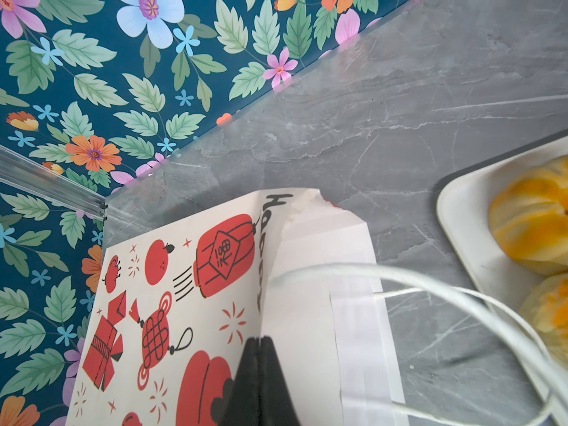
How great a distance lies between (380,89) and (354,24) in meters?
0.147

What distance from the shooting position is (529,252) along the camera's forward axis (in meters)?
0.207

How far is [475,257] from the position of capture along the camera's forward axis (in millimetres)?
237

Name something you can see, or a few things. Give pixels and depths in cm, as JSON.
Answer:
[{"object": "paper bag", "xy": [192, 295], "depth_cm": 15.6}]

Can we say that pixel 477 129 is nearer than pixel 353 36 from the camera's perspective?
Yes

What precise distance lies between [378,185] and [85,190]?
567 mm

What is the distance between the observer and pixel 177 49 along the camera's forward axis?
346mm

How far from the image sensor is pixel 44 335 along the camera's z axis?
1.120 ft

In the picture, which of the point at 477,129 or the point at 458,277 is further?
the point at 477,129

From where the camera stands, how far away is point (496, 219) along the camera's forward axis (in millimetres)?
230

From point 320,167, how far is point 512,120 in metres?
0.200

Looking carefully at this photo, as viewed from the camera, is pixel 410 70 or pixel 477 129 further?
pixel 410 70

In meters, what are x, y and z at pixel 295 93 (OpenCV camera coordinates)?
(0.017, -0.184, 0.398)

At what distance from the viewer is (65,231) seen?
43.5cm

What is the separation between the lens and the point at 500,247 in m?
0.235

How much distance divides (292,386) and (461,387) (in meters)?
0.142

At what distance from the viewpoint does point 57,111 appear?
34.6 centimetres

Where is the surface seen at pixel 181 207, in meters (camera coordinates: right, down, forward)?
(-0.177, -0.009, 0.394)
